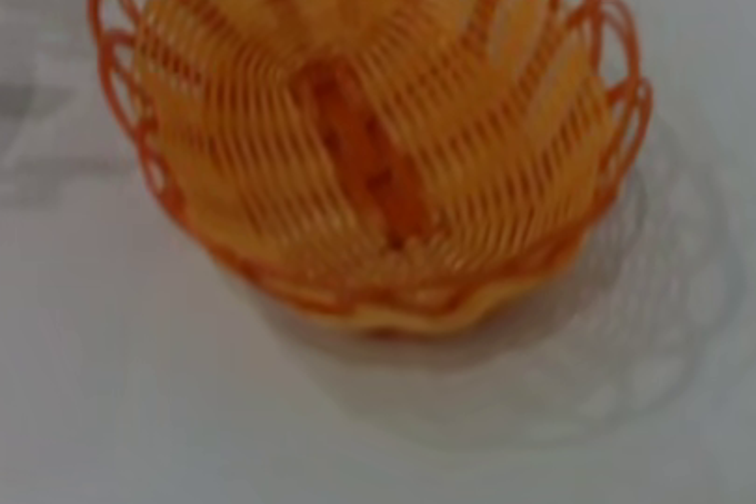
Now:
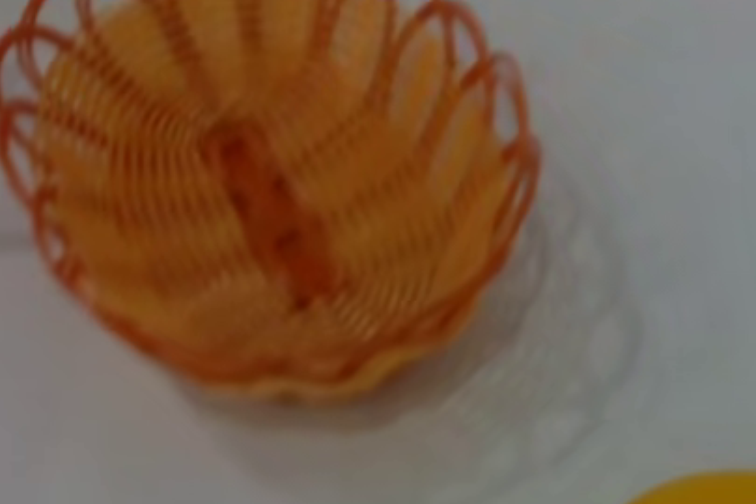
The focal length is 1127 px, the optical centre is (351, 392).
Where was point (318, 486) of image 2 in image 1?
[411, 422]
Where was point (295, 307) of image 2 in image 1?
[389, 246]
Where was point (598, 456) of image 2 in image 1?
[697, 403]
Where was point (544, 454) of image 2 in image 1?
[642, 400]
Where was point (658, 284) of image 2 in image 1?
out of view
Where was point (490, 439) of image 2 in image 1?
[586, 383]
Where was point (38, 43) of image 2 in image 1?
out of view
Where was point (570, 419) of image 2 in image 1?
[668, 366]
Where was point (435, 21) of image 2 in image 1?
out of view
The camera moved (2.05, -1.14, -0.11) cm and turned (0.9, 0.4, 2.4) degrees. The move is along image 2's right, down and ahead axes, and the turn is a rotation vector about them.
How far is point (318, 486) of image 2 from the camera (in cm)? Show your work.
Match in image 1: (411, 422)
Lens distortion: small
Without the rotation = (411, 422) rotated by (-0.9, -0.4, -2.4) degrees = (405, 437)
Shift in x = 405 - 318 = 87 px
Pixels from centre = 405 - 351 = 54 px
Depth = (focal length × move right - pixels from centre × move ahead) / shift = (1127 × 2.05 - 54 × (-0.11)) / 87 = (2310.35 - (-5.94)) / 87 = 2316.29 / 87 = 26.6 cm
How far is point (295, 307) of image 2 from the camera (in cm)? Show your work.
Match in image 1: (389, 246)
Lens distortion: small
Without the rotation = (389, 246) rotated by (-0.9, -0.4, -2.4) degrees = (375, 263)
Shift in x = 375 - 295 = 80 px
Pixels from centre = 375 - 351 = 24 px
Depth = (focal length × move right - pixels from centre × move ahead) / shift = (1127 × 2.05 - 24 × (-0.11)) / 80 = (2310.35 - (-2.64)) / 80 = 2312.99 / 80 = 28.9 cm
